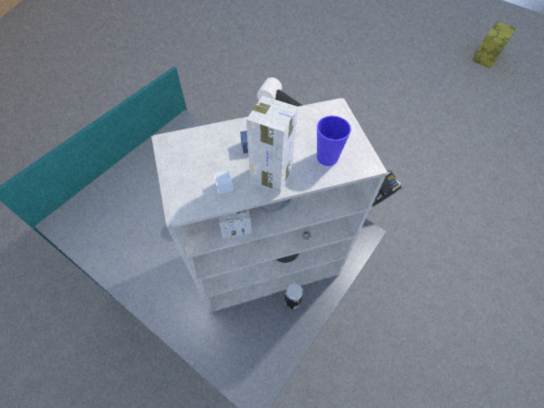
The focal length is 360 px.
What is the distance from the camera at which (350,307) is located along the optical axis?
2206 millimetres

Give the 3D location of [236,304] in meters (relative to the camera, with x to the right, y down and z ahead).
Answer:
(-0.128, 0.366, 1.294)

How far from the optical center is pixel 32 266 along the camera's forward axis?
2.333 m

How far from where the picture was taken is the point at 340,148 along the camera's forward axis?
30.59 inches

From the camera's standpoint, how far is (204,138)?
874mm

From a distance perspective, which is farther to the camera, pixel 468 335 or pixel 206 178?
pixel 468 335

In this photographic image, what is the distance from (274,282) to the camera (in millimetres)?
1332

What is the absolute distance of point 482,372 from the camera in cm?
200.8

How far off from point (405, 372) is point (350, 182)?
1672 millimetres

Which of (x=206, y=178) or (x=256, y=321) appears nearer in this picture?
(x=206, y=178)

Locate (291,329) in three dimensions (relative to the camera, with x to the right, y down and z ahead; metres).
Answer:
(0.069, 0.445, 1.250)

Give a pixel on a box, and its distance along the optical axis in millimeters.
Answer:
[271, 142], 661 millimeters

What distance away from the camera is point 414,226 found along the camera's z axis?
2520 millimetres

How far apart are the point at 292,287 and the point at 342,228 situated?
0.283m

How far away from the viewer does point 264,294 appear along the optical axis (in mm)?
1307

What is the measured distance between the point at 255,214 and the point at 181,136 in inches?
10.67

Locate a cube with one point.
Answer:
(224, 182)

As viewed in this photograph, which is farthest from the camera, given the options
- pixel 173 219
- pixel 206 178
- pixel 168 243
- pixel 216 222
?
pixel 168 243

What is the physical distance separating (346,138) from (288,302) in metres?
0.693

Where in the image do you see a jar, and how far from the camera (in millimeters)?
(293,296), 1201 millimeters

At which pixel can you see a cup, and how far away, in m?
[333,131], 0.813 m
